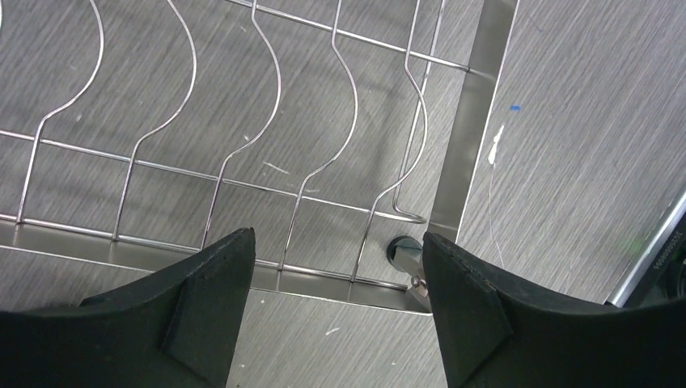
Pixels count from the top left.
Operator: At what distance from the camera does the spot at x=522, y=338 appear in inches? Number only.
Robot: 2.7
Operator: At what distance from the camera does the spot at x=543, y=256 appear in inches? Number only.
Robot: 10.1
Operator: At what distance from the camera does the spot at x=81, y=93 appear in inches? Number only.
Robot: 7.5
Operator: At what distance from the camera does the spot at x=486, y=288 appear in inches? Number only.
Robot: 3.3
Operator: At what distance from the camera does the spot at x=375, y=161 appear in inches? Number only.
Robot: 8.9
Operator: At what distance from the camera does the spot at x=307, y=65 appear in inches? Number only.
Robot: 8.3
